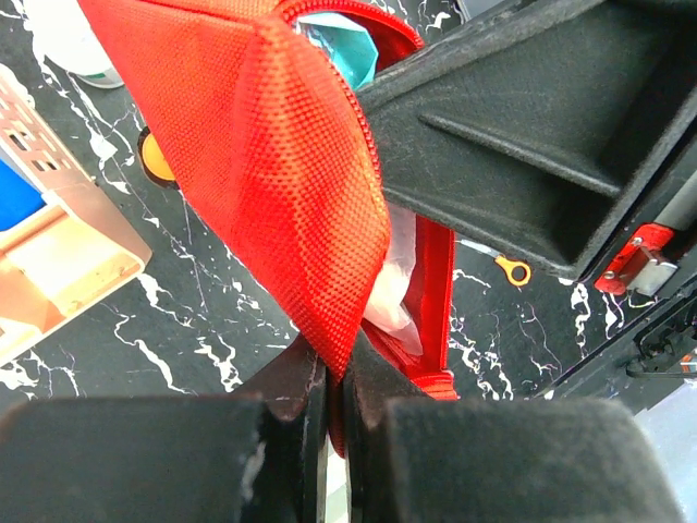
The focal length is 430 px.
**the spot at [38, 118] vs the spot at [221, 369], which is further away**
Comparing how far the spot at [38, 118] and the spot at [221, 369] are from the camera, the farther is the spot at [221, 369].

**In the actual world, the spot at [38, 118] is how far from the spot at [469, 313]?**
The estimated distance from the spot at [469, 313] to the spot at [38, 118] is 39.5 cm.

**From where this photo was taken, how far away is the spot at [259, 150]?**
The depth of the spot at [259, 150] is 7.0 cm.

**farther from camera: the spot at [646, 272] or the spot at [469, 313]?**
Of the spot at [646, 272] and the spot at [469, 313], the camera is farther from the spot at [469, 313].

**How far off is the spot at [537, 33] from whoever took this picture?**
Along the camera's viewing axis, the spot at [537, 33] is 8.9 cm out.

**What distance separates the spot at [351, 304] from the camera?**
Seen from the camera, the spot at [351, 304] lies at a depth of 8.5 cm.

